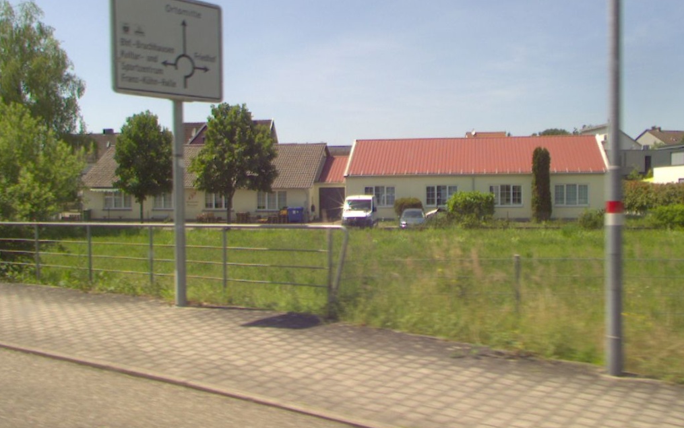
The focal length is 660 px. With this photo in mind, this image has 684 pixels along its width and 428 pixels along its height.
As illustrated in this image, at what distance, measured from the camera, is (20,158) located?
15.2 m

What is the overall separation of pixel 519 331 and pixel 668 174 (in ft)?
209

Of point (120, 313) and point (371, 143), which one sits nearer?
point (120, 313)

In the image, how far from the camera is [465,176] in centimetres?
5236

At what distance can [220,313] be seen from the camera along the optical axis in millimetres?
7965

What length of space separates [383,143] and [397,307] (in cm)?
5113

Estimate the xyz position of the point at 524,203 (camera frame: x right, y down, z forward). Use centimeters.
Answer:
(1437, -76, 5163)

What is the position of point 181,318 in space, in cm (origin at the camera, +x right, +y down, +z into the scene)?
(-184, 116, 767)

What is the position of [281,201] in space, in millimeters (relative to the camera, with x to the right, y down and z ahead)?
(-5009, -1006, 55301)

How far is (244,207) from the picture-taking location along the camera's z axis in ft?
183

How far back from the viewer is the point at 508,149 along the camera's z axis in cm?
5474

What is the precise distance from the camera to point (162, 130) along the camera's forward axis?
1832 inches

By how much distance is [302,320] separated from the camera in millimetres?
7430

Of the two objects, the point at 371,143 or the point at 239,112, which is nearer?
the point at 239,112

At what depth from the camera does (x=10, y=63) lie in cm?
3914

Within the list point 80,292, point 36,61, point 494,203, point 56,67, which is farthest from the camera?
point 494,203

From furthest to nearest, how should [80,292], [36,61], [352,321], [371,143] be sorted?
[371,143] → [36,61] → [80,292] → [352,321]

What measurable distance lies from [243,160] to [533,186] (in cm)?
2207

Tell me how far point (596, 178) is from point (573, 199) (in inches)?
87.3

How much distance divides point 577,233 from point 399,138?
1053 inches

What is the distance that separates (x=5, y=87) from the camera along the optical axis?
39499 millimetres

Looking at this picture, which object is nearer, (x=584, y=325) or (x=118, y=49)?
(x=584, y=325)

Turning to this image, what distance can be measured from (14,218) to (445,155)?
4523cm
